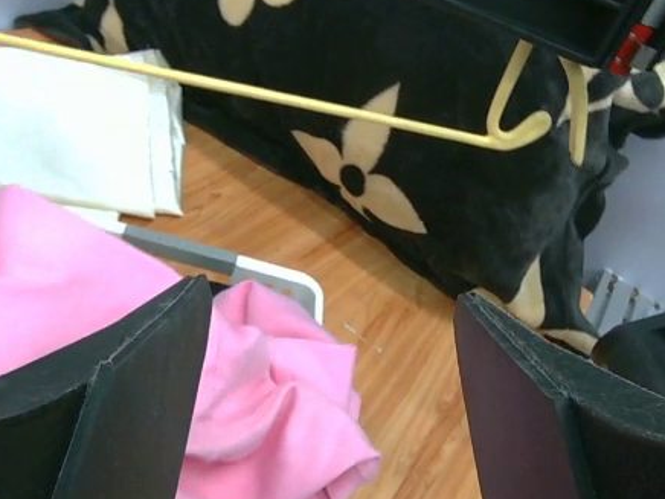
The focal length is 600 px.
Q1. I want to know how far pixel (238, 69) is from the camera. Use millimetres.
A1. Estimated at 582 mm.

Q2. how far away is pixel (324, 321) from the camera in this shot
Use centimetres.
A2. I'd estimate 52.8 cm.

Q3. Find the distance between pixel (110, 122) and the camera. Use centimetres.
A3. Around 59.3 cm.

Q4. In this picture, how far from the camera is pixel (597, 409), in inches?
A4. Its depth is about 3.0 in.

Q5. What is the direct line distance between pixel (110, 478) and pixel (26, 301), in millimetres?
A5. Roughly 137 mm.

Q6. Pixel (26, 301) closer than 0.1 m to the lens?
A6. no

